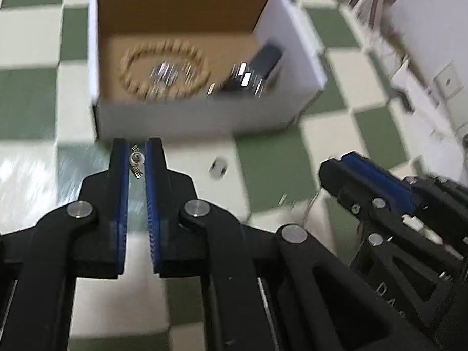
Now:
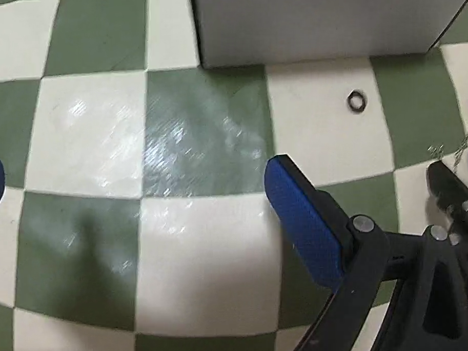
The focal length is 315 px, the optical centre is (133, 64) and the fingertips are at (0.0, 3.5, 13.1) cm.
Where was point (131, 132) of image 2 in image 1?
[47, 190]
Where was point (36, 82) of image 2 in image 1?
out of view
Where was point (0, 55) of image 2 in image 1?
out of view
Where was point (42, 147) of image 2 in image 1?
out of view
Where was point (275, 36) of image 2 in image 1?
[154, 125]
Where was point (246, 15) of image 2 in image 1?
[131, 114]
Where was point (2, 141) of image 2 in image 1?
out of view
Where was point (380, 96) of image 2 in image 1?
[240, 163]
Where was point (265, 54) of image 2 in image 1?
[148, 134]
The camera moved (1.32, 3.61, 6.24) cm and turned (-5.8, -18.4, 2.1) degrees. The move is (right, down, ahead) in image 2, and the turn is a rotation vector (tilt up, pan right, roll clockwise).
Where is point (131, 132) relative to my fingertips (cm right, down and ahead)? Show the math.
Match in image 1: (47, 190)
Lens distortion: too large to triangulate
Depth by eye ~ 18.5 cm
Right of the camera = (x - centre x) * depth / focal length = (131 - 133) * 18.5 / 315 = -0.1 cm
Down from the camera = (y - centre y) * depth / focal length = (132 - 64) * 18.5 / 315 = 4.0 cm
Offset = (right, down, depth) - fingertips = (-0.1, 4.0, 18.5) - (0.0, 3.5, 13.1) = (-0.1, 0.5, 5.4) cm
Between the fingers? no
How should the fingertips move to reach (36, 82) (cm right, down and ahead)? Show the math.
Match in image 1: out of view, so can't triangulate
Depth by eye ~ 22.1 cm
Right of the camera ~ -7.1 cm
Down from the camera ~ 1.3 cm
Offset = (right, down, depth) - fingertips = (-7.1, 1.3, 22.1) - (0.0, 3.5, 13.1) = (-7.1, -2.2, 9.0) cm
Between the fingers? no
